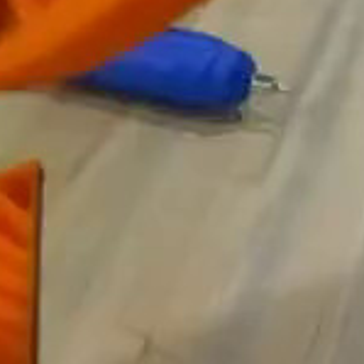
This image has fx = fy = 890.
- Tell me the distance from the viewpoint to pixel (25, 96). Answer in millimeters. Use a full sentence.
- The range from the camera to pixel (25, 96) is 531 millimeters.
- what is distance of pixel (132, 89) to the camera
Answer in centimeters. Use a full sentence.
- From the viewpoint of this photo, pixel (132, 89) is 52.5 centimeters away.
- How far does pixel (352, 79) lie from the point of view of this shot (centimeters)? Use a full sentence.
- Looking through the camera, pixel (352, 79) is about 59.6 centimeters away.
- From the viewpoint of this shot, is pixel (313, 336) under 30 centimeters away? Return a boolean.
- False
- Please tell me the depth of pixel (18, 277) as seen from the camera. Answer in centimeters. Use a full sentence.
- Looking through the camera, pixel (18, 277) is about 15.6 centimeters away.
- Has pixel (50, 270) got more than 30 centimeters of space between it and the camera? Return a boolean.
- True
